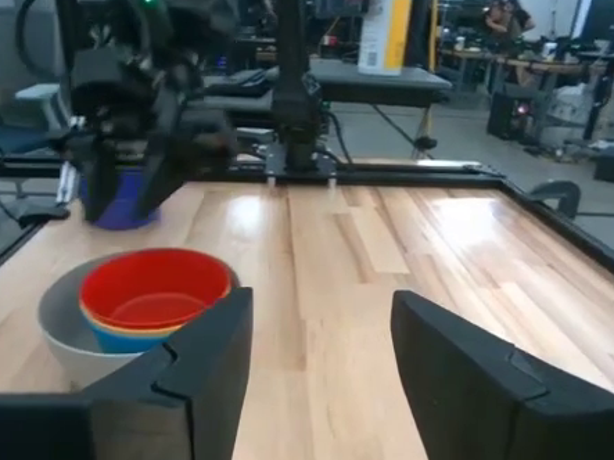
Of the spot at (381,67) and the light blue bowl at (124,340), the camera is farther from the spot at (381,67).
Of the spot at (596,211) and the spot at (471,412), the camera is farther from the spot at (596,211).
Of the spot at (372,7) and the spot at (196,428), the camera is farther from the spot at (372,7).
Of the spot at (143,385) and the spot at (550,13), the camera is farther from the spot at (550,13).
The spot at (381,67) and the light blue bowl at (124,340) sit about 101.1 cm from each other.
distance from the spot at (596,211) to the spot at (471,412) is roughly 373.0 cm
